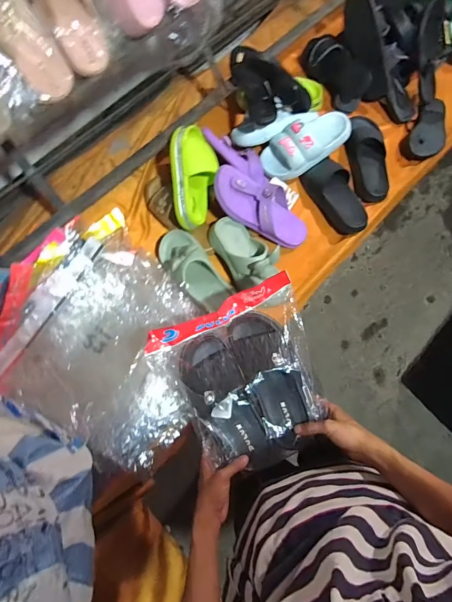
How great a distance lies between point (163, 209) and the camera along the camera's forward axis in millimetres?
822

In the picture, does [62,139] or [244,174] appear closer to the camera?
[244,174]

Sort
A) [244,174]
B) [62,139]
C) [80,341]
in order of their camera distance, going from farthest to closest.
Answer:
[62,139] → [244,174] → [80,341]

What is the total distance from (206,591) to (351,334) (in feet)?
3.94

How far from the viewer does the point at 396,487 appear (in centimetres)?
49.9

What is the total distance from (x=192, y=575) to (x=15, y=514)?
0.26m

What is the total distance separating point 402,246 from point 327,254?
37.06 inches

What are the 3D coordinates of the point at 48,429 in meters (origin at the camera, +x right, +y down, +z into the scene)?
(-0.332, 0.240, 0.642)

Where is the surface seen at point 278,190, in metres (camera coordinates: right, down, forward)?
(0.125, -0.261, 0.807)

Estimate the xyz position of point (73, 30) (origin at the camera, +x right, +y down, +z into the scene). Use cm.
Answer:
(-22.6, -40.0, 50.8)

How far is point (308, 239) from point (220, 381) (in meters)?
0.46

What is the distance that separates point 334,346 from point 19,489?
125.3 centimetres

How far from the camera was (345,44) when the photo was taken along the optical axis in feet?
2.99

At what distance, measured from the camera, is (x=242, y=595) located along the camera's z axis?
1.579 feet

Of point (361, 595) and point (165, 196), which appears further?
point (165, 196)

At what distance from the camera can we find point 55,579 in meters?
0.50

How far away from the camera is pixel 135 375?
0.72 meters

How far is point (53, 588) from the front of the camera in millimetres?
492

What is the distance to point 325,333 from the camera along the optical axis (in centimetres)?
148.8

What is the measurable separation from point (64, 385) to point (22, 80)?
545 millimetres

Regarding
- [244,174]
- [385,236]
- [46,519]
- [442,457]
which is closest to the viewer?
[46,519]

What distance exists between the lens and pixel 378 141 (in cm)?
89.2

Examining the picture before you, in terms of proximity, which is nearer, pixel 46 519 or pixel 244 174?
pixel 46 519
